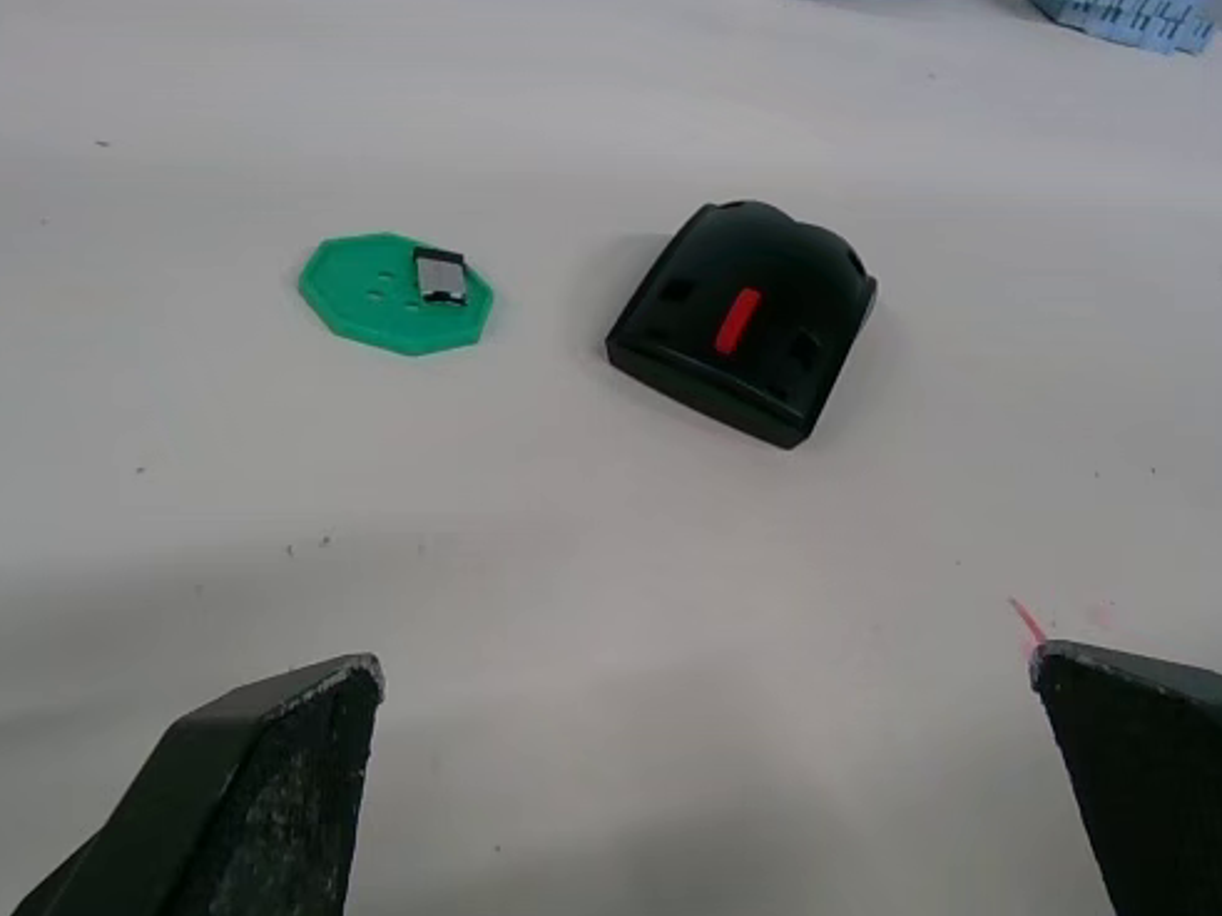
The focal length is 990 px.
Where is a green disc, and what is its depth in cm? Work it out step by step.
Position in the image: (359, 280)
Edge pixels: (303, 266), (485, 318)
Size in pixels = sqrt((485 - 303)^2 + (318 - 266)^2) = 189 px
True size ≈ 4.5 cm
Distance from the camera = focal length * true size / size in pixels = 990 * 4.5 / 189 = 23.6 cm
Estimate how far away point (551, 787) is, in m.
0.163
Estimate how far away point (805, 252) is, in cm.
26.9
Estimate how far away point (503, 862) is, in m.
0.150
